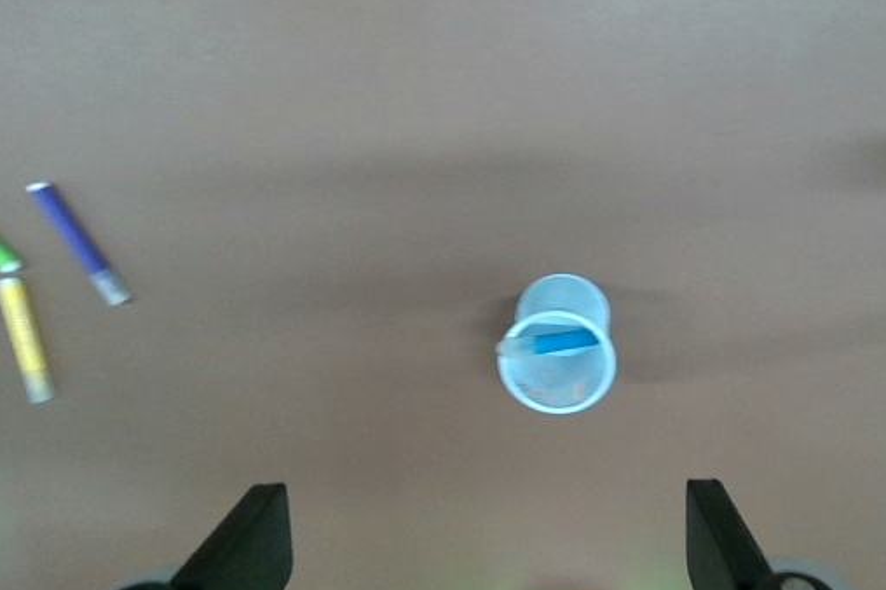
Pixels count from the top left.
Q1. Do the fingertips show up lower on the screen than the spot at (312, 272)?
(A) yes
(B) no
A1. (A)

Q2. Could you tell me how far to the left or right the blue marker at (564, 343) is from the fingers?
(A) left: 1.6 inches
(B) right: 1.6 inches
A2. (B)

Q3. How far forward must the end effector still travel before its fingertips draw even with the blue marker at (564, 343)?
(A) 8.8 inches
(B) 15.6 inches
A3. (B)

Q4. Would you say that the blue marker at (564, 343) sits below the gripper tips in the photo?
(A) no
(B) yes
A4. (A)

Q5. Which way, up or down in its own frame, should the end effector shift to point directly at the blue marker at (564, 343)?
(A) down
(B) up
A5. (A)

